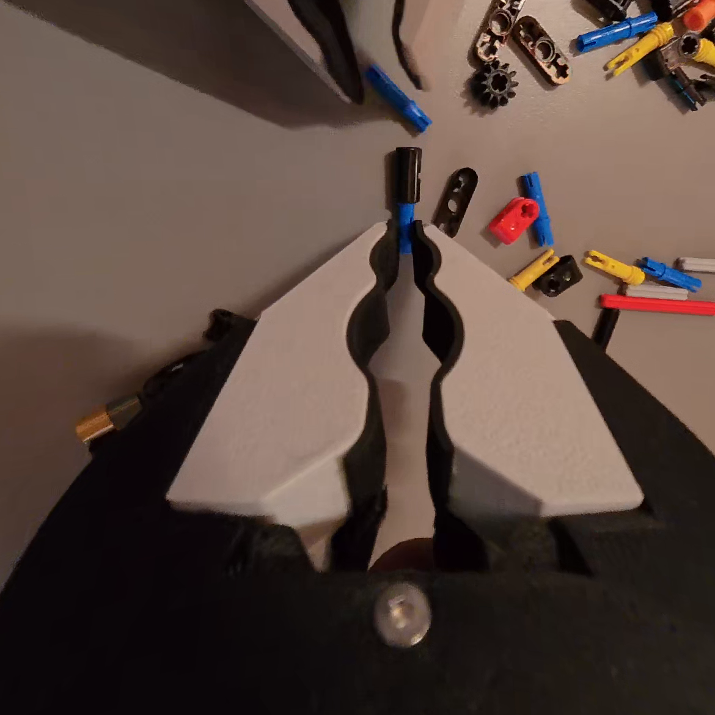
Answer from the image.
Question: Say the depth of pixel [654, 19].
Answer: approx. 12.3cm

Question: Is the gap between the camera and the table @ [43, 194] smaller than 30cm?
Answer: yes

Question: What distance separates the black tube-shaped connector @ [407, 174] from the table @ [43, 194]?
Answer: approx. 10.2cm

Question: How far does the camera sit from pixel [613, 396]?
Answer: approx. 7.7cm

